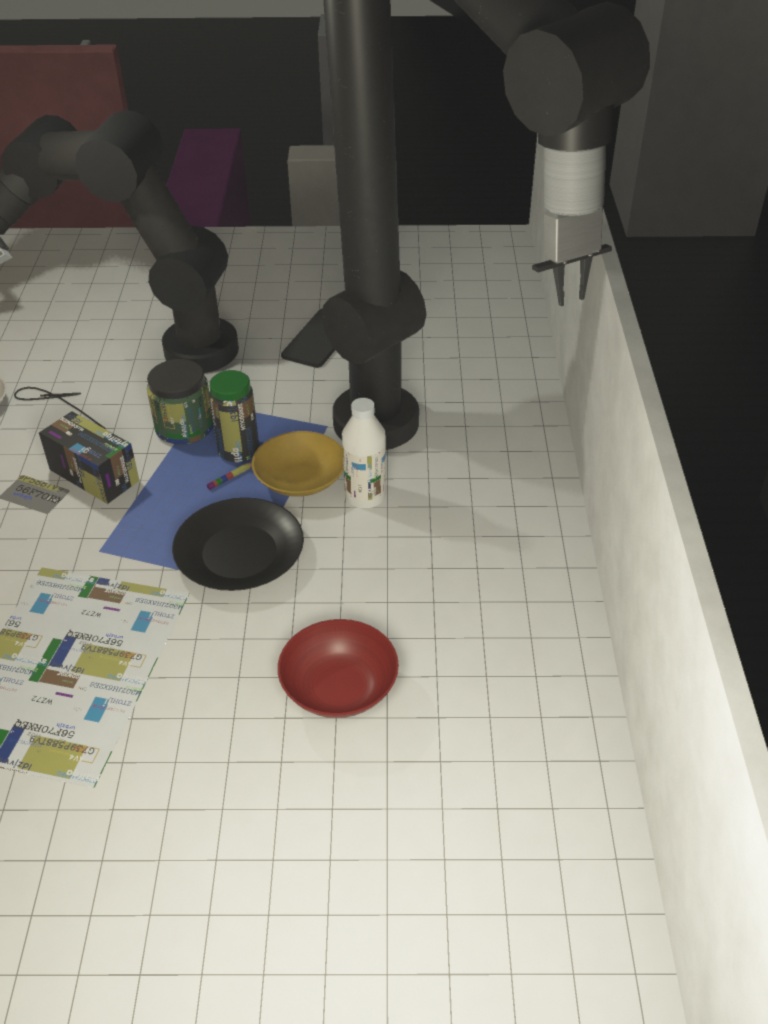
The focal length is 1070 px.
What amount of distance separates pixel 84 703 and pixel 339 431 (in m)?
0.562

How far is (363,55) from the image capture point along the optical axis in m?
1.230

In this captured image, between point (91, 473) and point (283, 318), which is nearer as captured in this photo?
point (91, 473)

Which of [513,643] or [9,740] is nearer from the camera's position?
[9,740]

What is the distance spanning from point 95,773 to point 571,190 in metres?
0.817

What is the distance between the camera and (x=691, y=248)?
146.04 inches

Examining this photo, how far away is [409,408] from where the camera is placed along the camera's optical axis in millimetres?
1612

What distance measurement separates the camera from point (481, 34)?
5.196 metres

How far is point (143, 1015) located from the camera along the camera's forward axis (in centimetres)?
100.5

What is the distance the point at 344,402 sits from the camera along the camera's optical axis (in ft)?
5.327

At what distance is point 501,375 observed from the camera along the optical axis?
172.8cm

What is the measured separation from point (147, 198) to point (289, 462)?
0.440m

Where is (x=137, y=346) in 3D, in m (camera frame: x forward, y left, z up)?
(1.797, 0.414, 0.278)

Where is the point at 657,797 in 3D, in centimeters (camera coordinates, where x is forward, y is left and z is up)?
(109.9, -28.1, -29.3)

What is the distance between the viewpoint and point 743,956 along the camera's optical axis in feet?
2.725

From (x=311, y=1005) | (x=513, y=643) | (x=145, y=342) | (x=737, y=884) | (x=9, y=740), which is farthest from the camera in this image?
(x=145, y=342)

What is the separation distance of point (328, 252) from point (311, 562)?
808 mm
